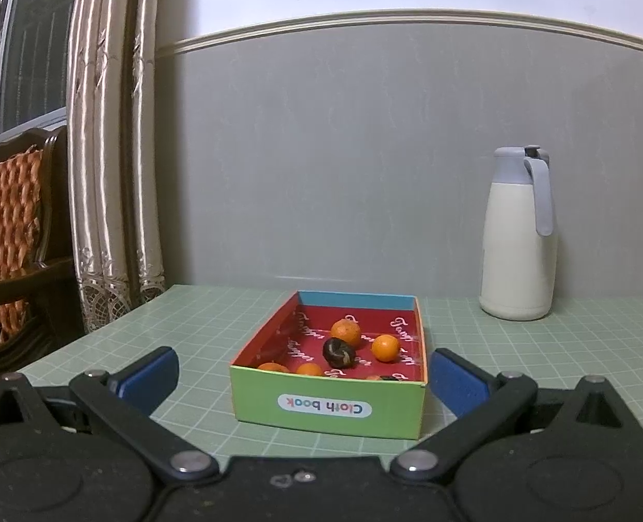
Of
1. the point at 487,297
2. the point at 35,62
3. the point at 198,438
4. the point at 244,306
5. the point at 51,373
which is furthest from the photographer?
the point at 35,62

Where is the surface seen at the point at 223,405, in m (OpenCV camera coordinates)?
(-0.096, 0.142, 0.352)

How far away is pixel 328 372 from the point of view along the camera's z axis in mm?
421

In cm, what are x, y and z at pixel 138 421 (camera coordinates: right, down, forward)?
(-3.8, 3.4, 7.0)

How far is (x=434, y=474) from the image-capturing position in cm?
5.7

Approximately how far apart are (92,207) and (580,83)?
40.06 inches

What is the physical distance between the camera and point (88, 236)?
2.267 feet

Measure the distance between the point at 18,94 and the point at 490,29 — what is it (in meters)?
1.707

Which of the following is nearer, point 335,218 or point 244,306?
point 244,306

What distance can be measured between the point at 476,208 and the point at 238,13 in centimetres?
65.6

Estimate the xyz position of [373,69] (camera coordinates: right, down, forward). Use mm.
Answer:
(102, -365, 667)

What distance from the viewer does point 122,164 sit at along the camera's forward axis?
0.705 meters

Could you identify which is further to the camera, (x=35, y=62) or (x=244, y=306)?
(x=35, y=62)

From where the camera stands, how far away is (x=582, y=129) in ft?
1.947

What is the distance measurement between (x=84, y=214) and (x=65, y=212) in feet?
0.401

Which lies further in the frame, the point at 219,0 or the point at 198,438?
the point at 219,0

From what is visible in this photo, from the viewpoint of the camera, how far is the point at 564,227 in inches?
25.13

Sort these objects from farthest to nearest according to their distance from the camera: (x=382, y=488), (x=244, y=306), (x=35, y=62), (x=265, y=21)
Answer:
1. (x=35, y=62)
2. (x=265, y=21)
3. (x=244, y=306)
4. (x=382, y=488)

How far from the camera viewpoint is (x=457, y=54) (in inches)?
24.60

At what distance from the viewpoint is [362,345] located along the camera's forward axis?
1.603ft

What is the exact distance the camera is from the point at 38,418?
2.41 inches

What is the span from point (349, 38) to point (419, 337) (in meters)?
0.580

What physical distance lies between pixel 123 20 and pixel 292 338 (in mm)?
743
